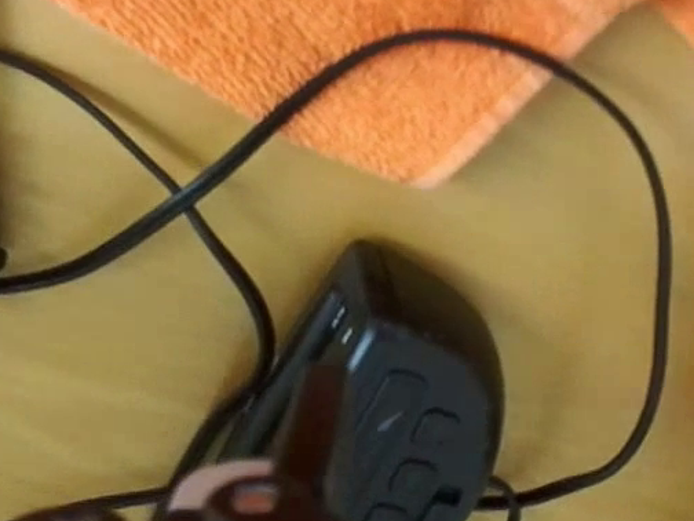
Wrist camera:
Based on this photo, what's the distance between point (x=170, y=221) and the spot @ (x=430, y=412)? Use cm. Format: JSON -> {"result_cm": 8.5}
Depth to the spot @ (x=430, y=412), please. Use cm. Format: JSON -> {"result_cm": 25.2}
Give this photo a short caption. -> Black device and cables near orange towel
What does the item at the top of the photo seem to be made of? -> Soft terry cloth
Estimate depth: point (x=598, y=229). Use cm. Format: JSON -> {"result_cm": 28.3}
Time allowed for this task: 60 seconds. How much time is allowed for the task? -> The task is allowed 60 seconds.
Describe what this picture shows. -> A dark device with buttons sits on a yellowish surface among looping black cables, with an orange towel above it and part of a gripper at the bottom edge.
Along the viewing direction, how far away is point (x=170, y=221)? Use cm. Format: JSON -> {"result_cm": 27.2}
